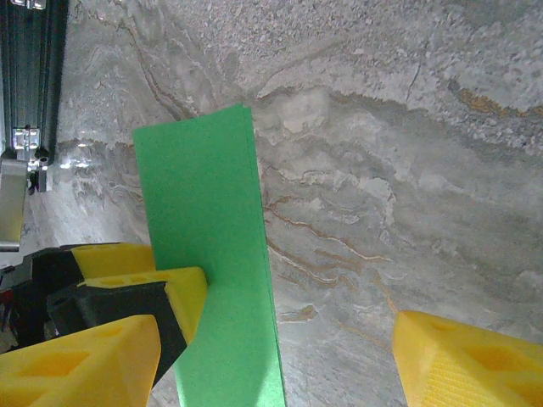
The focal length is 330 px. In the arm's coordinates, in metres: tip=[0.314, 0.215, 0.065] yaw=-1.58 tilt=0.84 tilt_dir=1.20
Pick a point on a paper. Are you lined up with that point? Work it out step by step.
Paper: pixel (208, 254)
Where the gripper would land, going straight down: (367, 279)
Gap right in the picture ≈ -0.093 m
Gap up in the picture ≈ -0.009 m (as if seen from straight overhead; perspective puts the point's pixel above the landing spot)
Picture right, in the arm's axes = (cos(yaw), sin(yaw)) = (cos(-1.58), sin(-1.58)) = (-0.009, -1.000)
Picture up, in the arm's axes = (-sin(yaw), cos(yaw)) = (1.000, -0.009)
Move = gap right * picture right + gap up * picture up = -0.093 * (-0.009, -1.000) + (-0.009) * (1.000, -0.009) = (-0.008, 0.093) m
Goal = tip + move = (0.314, 0.215) + (-0.008, 0.093) = (0.306, 0.308) m
Distance to move = sqrt((-0.008)^2 + 0.093^2) = 0.093 m
Lined up (within 0.02 m)? 0.093 >= 0.02, so no
